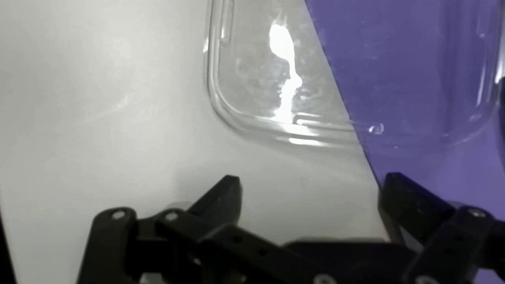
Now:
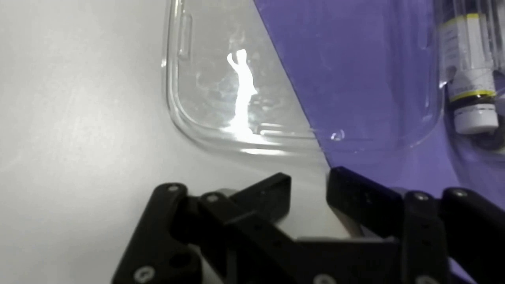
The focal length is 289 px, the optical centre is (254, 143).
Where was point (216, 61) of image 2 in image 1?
[256, 48]
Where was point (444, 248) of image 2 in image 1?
on the gripper
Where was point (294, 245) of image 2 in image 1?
on the gripper
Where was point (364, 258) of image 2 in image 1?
on the gripper
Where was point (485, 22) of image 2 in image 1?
out of view
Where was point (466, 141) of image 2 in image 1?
out of view
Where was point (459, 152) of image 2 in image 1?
out of view
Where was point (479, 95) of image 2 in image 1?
out of view
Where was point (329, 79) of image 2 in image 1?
[372, 68]
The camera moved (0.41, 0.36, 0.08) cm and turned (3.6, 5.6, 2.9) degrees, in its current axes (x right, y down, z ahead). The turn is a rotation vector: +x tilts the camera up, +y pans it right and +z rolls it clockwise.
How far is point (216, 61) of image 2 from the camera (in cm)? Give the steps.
In image 1: (256, 48)
Lens distortion: small
With the camera's turn undone = (256, 48) rotated by (-3.6, -5.6, -2.9) degrees = (224, 68)
Disparity in x = 224 - 216 = 8 px, too small to triangulate
Depth ≈ 15.9 cm
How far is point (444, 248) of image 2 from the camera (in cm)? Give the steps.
In image 1: it moves with the camera, so can't triangulate
Depth ≈ 8.5 cm
